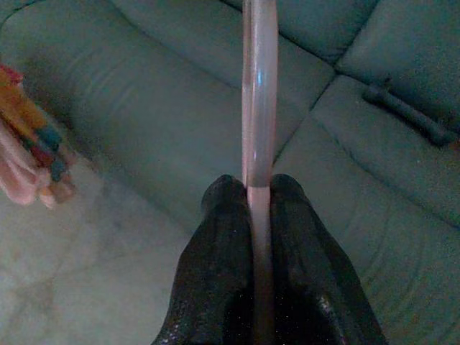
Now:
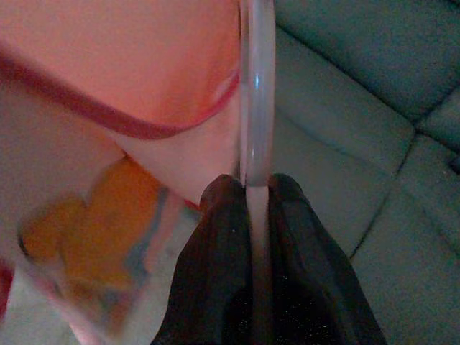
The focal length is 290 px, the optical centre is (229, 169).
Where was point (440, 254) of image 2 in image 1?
[347, 167]
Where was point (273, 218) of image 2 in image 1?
on the gripper
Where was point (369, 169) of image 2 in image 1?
[284, 106]
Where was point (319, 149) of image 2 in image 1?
[234, 93]
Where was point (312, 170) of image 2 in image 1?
[225, 112]
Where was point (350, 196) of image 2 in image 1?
hidden
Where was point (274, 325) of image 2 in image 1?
on the gripper
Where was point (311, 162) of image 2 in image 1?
[225, 104]
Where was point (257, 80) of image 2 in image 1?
moved
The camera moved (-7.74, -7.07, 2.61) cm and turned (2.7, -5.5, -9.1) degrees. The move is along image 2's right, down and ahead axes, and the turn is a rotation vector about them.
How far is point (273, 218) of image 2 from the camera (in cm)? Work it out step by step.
Match in image 1: it moves with the camera, so can't triangulate
Depth by eye ≈ 7.3 cm
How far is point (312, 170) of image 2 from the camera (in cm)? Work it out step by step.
Match in image 1: (225, 112)
Lens distortion: small
With the camera's turn undone = (225, 112) rotated by (-2.7, 5.5, 9.1) degrees = (261, 128)
Disparity in x = 261 - 312 = -51 px
Pixels from centre = 261 - 229 = 32 px
Depth = (focal length × move right - pixels from centre × move ahead) / disparity = (290 × (-7.74) - 32 × 2.61) / (-51) = (-2244.6 - 83.52) / (-51) = -2328.12 / (-51) = 45.6 cm
